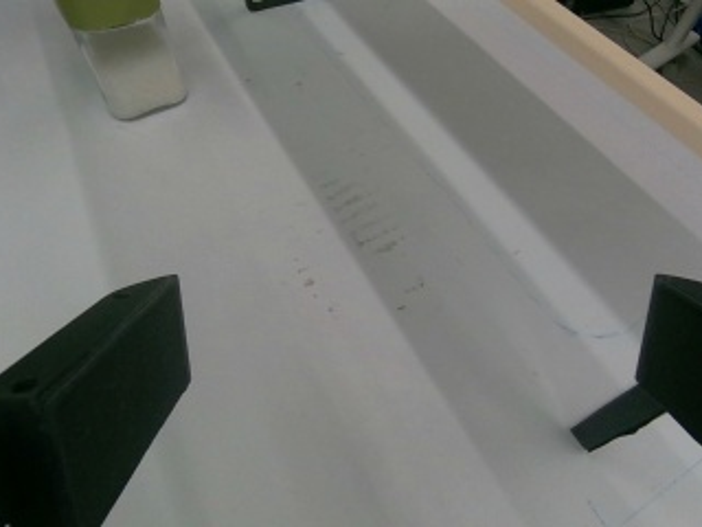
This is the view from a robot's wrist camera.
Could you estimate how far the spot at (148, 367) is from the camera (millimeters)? 82
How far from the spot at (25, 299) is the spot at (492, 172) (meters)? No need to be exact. 0.31
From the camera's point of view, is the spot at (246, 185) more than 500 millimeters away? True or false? false
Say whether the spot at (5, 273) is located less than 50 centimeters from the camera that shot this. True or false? true
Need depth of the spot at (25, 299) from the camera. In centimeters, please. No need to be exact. 27
